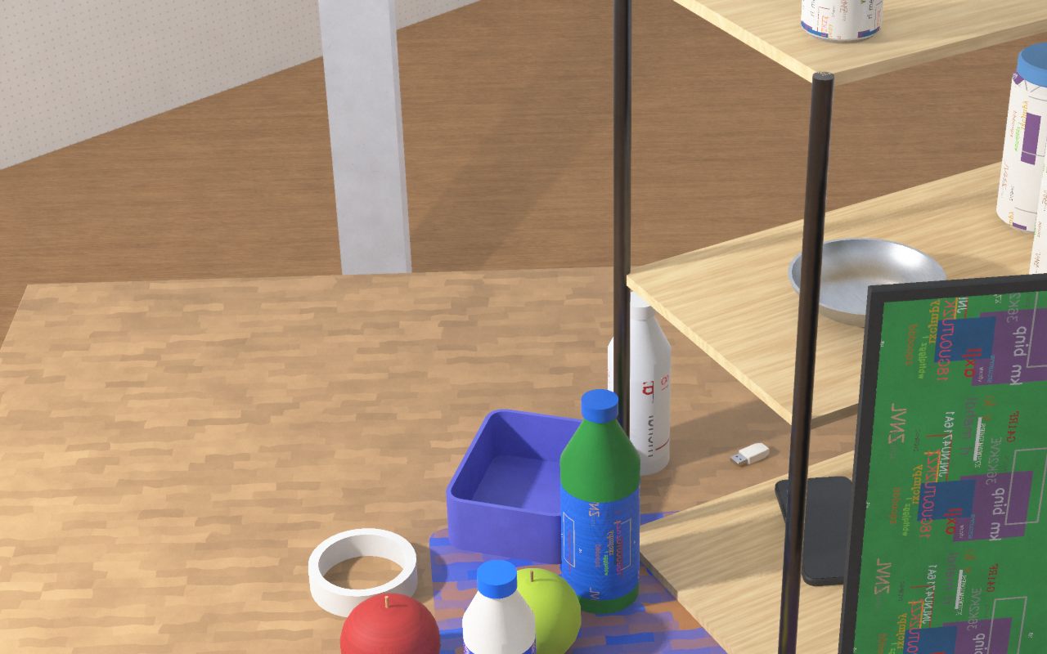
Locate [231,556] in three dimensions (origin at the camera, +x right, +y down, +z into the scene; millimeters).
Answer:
(-259, 204, 1651)

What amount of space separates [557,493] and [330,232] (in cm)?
182.6

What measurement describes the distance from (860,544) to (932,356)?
15.5 centimetres

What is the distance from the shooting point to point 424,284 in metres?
2.055

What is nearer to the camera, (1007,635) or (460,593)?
(1007,635)

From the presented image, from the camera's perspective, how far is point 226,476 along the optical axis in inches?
69.11

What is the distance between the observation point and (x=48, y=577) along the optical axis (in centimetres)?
163.2

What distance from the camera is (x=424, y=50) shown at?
4.197 m

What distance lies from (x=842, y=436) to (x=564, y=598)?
417mm

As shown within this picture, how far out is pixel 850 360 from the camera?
138.8cm

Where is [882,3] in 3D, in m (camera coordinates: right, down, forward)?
(0.236, -0.213, 1.223)

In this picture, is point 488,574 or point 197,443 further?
point 197,443

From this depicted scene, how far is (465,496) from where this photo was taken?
1686 mm

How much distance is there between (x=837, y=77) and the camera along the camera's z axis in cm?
118.8

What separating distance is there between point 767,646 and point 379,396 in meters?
0.525

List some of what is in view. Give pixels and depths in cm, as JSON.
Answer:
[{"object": "plug", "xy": [750, 454], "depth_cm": 174.8}]

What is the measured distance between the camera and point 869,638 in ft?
4.342

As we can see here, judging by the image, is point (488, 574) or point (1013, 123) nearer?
point (488, 574)
